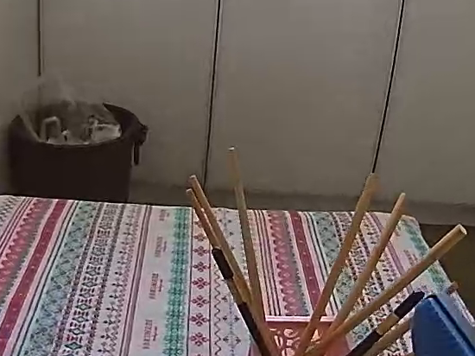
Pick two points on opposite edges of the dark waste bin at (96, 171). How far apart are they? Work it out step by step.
Physical size ≈ 26.2 cm
Edge pixels: (8, 145), (139, 155)
Apparent size = √((139 - 8)² + (155 - 145)²) = 131 px
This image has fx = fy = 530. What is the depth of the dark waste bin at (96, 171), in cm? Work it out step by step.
Distance from the camera = focal length · physical size / apparent size = 530 · 26.2 / 131 = 106.0 cm
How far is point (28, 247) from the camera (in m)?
0.59
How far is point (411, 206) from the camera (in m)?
1.28
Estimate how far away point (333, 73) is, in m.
1.15
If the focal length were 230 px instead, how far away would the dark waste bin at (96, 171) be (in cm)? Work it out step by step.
Distance from the camera = focal length · physical size / apparent size = 230 · 26.2 / 131 = 46.0 cm
